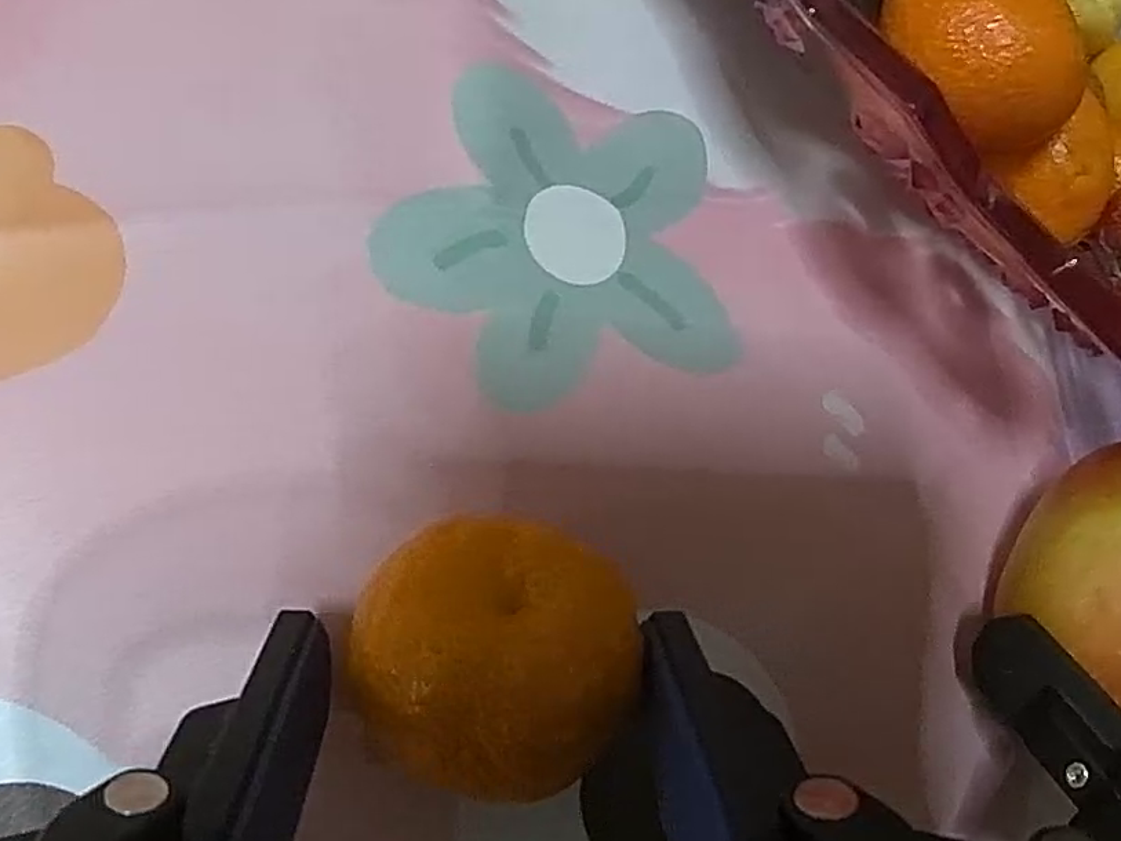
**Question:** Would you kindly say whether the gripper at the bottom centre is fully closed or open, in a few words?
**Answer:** Open, around a fruit

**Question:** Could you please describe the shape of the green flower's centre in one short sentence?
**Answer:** The flower's centre is roughly round.

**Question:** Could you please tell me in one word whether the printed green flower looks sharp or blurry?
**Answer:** Sharp

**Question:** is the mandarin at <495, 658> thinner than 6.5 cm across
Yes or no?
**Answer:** yes

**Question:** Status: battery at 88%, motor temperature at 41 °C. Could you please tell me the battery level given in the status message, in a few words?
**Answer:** Battery at 88%

